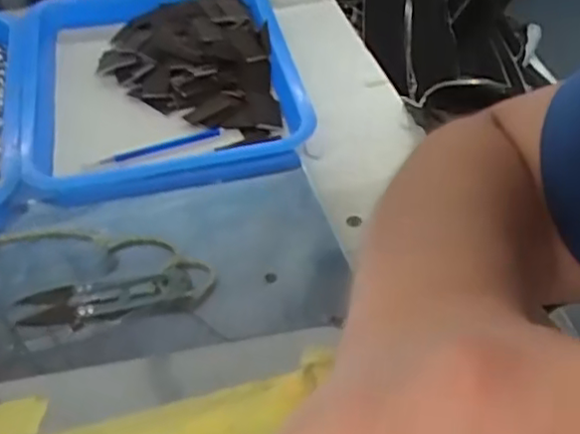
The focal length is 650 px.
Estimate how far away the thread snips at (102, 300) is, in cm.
39.8
